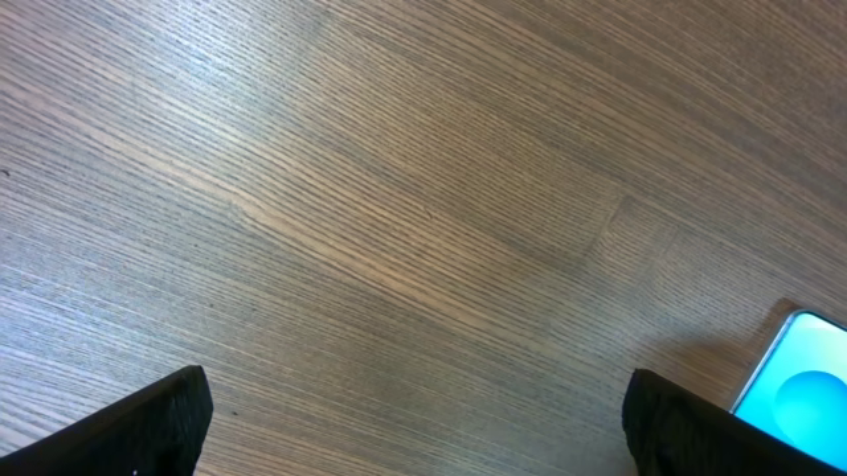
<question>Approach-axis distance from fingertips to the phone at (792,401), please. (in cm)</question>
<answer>10.6</answer>
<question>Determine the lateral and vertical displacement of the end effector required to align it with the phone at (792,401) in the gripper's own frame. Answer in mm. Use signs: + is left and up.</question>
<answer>-209, -116</answer>
